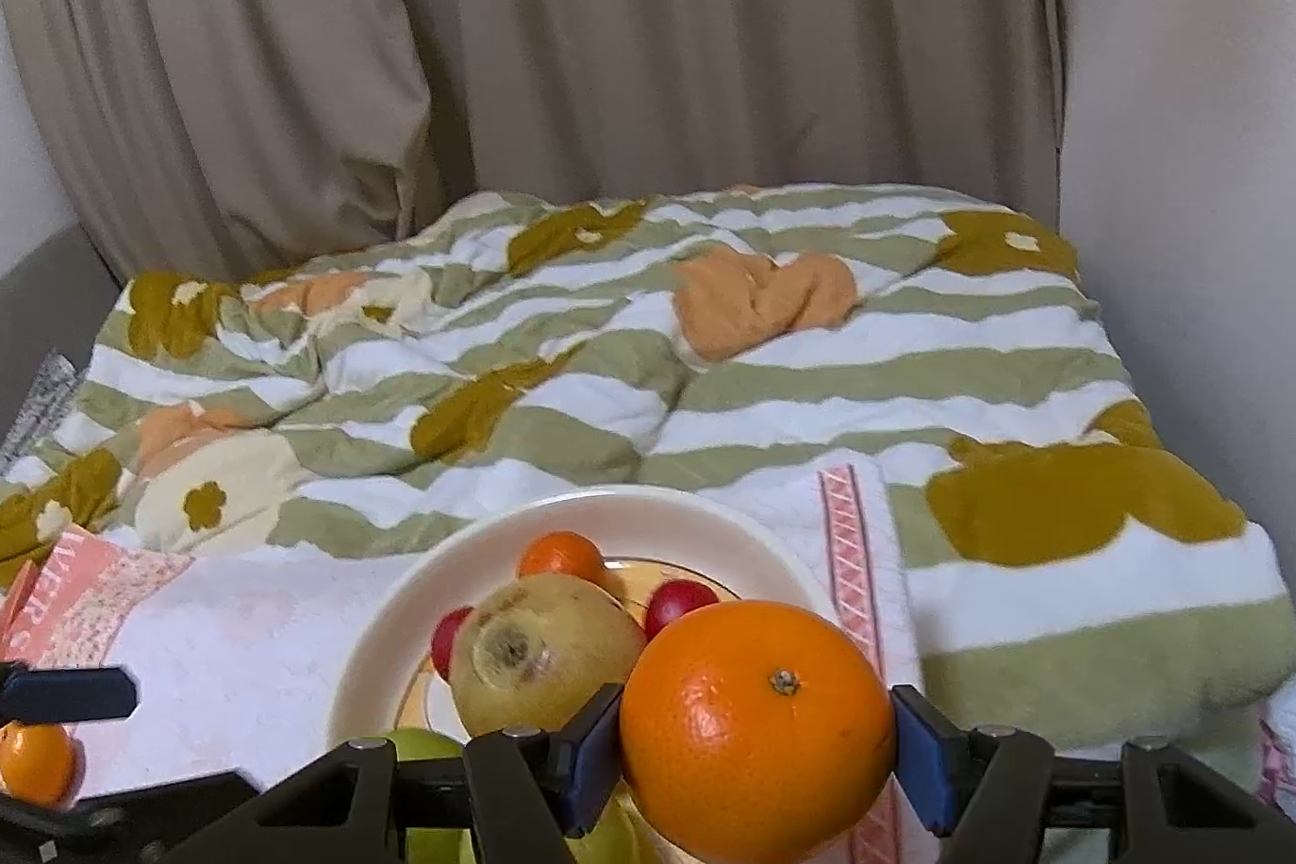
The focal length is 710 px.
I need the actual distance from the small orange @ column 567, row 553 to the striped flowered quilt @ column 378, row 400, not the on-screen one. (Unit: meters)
Roughly 0.636 m in a straight line.

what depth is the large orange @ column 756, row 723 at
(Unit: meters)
The depth is 0.113 m.

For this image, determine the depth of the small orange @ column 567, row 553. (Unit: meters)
It's 0.272 m away.

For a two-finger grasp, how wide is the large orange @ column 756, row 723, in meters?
I'd put it at 0.049 m.

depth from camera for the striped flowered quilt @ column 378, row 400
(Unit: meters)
About 0.756 m from the camera.

